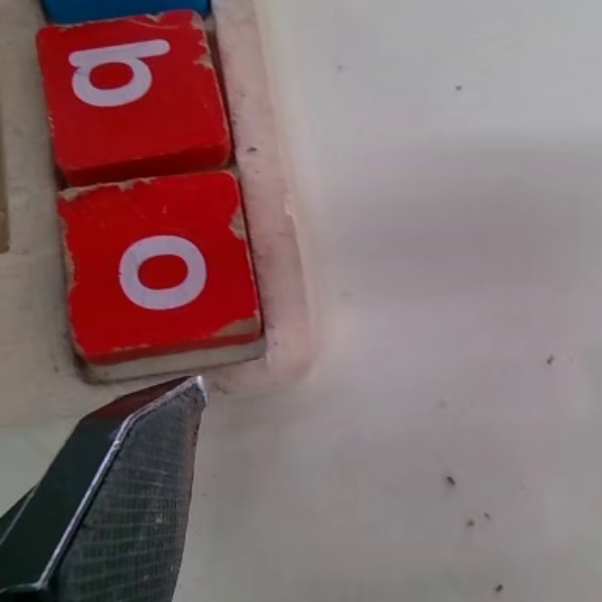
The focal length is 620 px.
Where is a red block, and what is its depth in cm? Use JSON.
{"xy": [134, 103], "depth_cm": 11.2}
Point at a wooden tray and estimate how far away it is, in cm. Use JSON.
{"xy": [21, 376], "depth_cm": 10.4}
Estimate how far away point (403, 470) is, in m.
0.11
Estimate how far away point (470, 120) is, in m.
0.14
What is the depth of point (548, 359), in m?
0.12
